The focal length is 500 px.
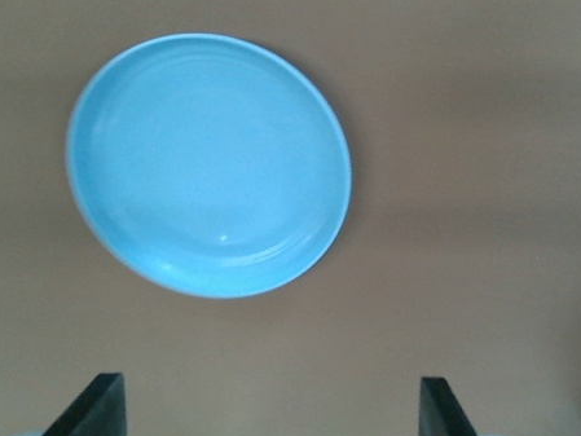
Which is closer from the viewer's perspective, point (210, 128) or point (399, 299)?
point (210, 128)

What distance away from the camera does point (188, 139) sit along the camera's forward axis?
360mm

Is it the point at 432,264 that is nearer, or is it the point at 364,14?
the point at 364,14

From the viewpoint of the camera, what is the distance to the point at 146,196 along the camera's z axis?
0.383 meters

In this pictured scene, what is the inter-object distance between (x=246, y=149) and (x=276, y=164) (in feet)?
0.079

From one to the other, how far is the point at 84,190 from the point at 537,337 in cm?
38.4

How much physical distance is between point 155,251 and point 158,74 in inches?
5.49

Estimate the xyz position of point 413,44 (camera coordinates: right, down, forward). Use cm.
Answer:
(8.0, -11.4, 32.2)

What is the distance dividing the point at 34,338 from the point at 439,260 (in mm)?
367

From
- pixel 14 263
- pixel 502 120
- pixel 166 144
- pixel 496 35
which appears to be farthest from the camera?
pixel 14 263

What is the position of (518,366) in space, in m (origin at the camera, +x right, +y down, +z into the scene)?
(0.200, 0.131, 0.433)

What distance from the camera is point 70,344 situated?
46.6cm

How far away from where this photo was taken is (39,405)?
0.506 metres

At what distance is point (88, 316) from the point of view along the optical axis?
1.472ft

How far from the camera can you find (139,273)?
0.399m

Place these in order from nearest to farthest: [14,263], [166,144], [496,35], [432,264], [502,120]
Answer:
[496,35] < [502,120] < [166,144] < [432,264] < [14,263]

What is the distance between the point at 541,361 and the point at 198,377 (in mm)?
307

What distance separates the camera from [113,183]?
1.244ft

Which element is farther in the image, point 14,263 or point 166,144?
point 14,263

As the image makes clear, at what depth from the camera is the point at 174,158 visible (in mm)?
368

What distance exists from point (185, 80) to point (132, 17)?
2.06 inches

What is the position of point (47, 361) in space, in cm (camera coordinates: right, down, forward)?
(-22.8, 13.4, 47.8)

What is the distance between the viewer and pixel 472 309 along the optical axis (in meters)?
0.410
